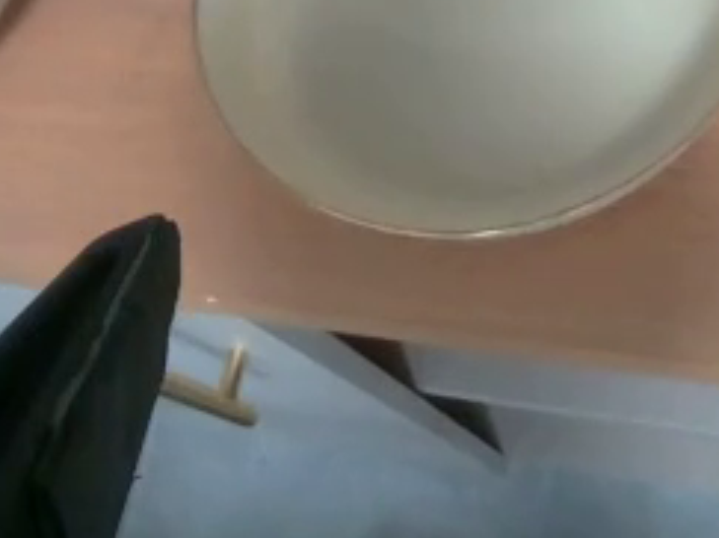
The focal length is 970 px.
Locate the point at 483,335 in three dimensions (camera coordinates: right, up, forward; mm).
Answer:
(30, -16, 229)

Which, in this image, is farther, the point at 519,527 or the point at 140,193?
the point at 519,527

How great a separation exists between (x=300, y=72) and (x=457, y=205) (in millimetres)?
62

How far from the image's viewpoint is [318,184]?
236 mm

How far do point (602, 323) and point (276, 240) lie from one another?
0.087m

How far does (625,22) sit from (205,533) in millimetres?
930

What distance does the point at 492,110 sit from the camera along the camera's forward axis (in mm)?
245

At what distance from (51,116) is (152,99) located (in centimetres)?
3.3

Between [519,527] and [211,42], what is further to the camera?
[519,527]

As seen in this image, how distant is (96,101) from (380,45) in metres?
0.087

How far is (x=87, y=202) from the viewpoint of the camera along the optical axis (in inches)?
11.04

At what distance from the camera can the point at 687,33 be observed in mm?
227

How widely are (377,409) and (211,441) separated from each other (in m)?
0.566

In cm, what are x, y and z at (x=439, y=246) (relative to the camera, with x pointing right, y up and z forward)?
(2.0, 0.5, 23.9)

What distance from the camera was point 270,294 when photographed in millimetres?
252

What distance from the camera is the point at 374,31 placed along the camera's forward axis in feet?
0.859

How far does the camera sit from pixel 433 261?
239mm

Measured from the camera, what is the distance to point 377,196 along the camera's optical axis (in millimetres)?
235

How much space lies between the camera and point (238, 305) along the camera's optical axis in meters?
0.256

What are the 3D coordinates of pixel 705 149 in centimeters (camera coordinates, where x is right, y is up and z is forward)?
(8.1, 2.8, 22.0)
